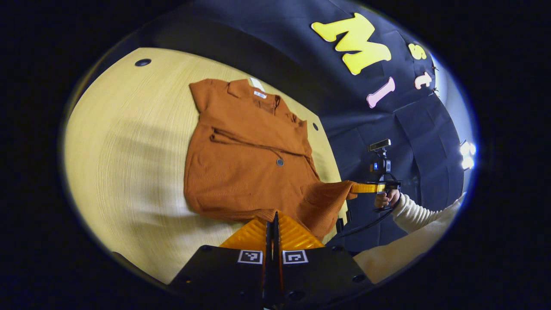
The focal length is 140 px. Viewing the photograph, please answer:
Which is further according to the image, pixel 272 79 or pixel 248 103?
pixel 272 79

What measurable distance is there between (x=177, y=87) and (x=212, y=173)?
251 millimetres

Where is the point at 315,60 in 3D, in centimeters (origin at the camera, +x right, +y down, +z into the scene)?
(15.3, -40.6, 36.9)

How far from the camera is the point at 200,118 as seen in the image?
241mm

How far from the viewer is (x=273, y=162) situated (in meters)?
0.342

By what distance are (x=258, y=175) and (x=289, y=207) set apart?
12.2 cm

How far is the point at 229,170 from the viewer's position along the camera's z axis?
0.248 m

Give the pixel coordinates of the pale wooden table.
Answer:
[129,163]

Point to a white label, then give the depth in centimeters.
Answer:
(257, 84), 46.5 centimeters

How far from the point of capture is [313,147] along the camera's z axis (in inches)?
23.23

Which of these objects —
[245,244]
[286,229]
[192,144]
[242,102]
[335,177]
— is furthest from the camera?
[335,177]

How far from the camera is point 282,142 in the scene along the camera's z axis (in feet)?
1.258

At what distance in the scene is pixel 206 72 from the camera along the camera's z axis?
11.95 inches

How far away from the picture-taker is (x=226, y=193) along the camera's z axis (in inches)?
8.84

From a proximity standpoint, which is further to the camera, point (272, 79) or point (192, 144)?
point (272, 79)

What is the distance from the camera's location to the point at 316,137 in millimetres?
665

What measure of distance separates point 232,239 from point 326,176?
55.0 centimetres

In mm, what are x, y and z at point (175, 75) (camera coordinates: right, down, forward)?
(-256, -241, 223)

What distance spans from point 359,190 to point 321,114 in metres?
0.636

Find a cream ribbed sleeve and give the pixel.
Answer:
(413, 212)
